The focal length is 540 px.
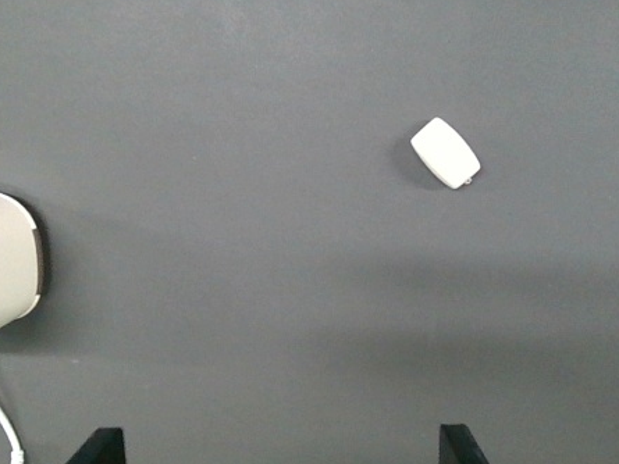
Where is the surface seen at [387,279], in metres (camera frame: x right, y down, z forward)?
(0.078, 0.048, 0.537)

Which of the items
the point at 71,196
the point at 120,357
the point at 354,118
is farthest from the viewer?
the point at 120,357

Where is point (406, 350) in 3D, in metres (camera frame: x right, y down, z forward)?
(0.101, 0.123, 0.551)

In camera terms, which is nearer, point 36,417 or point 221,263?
point 221,263

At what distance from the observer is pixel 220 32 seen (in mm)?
500

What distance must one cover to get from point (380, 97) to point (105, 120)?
0.865ft

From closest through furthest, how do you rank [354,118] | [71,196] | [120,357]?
1. [354,118]
2. [71,196]
3. [120,357]

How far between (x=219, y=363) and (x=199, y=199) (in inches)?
6.96

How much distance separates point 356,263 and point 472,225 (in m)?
0.117

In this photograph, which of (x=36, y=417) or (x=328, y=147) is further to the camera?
(x=36, y=417)

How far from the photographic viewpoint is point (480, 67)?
487mm

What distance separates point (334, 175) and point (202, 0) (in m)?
0.198

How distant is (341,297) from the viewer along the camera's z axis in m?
0.545

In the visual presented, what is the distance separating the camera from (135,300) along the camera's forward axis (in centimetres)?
56.4

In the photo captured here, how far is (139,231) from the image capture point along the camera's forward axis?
0.547 metres

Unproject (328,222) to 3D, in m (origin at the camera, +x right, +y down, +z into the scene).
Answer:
(0.019, -0.008, 0.529)

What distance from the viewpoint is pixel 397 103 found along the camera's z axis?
0.501 meters

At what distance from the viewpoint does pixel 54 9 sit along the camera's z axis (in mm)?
508

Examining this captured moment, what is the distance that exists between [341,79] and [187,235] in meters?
0.213

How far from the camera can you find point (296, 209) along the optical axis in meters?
0.529

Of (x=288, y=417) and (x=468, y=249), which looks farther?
(x=288, y=417)

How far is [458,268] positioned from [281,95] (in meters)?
0.239

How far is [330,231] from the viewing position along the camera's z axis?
1.742ft
